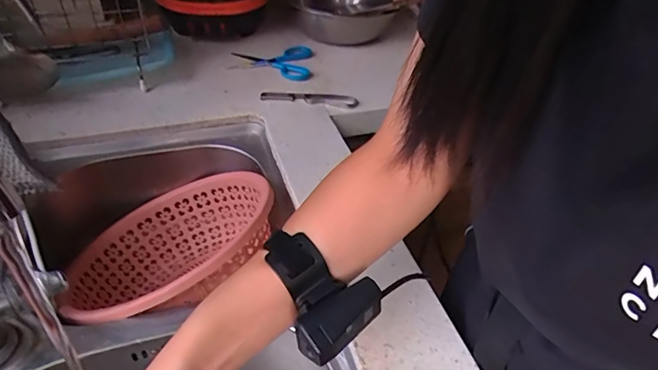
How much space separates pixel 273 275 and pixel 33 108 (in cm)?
60.8

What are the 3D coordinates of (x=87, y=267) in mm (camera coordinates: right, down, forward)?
(-351, 120, 667)

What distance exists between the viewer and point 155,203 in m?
0.76

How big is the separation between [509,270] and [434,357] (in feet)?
0.57

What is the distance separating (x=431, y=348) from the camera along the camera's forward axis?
449mm

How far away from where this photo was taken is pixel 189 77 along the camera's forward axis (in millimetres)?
821

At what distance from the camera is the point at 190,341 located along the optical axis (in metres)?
0.32

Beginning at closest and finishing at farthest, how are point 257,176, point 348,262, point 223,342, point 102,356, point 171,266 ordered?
point 223,342
point 348,262
point 102,356
point 257,176
point 171,266

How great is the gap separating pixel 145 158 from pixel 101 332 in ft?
1.04

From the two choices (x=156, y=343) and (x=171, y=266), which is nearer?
(x=156, y=343)

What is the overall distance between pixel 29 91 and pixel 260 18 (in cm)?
46.1

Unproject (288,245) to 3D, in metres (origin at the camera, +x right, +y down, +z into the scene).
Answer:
(-0.031, 0.046, 0.351)

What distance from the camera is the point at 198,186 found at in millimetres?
762

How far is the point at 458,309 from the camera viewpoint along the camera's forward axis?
1.564 feet

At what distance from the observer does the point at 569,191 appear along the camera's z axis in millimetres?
231

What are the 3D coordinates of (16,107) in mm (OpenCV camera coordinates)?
(-487, -120, 715)

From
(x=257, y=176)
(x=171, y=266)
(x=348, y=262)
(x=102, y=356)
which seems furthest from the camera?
(x=171, y=266)

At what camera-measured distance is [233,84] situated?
80.9 cm

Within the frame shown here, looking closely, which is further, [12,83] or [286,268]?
[12,83]

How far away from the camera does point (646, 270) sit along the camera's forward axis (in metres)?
0.20

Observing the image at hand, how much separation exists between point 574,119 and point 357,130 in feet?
1.91

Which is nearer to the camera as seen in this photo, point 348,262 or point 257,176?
point 348,262

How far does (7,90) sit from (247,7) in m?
0.44
